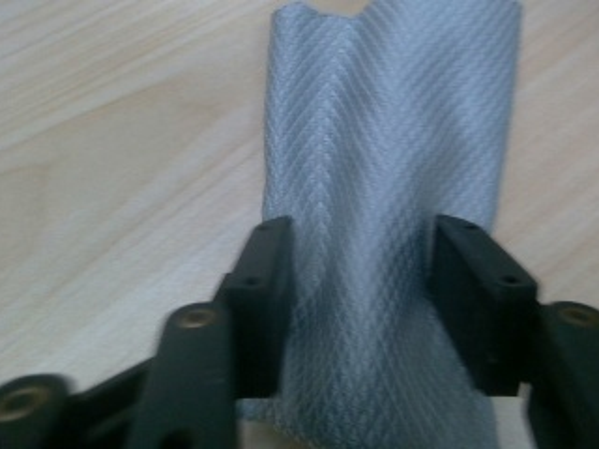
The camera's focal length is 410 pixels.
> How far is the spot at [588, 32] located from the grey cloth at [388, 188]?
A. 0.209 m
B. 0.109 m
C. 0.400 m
B
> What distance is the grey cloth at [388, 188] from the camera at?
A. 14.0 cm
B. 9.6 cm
B
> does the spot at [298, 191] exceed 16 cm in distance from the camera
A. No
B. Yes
A
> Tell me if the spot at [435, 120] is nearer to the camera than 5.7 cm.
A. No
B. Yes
A
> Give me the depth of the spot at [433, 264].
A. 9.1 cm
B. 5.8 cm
A
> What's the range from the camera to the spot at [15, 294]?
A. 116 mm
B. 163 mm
A
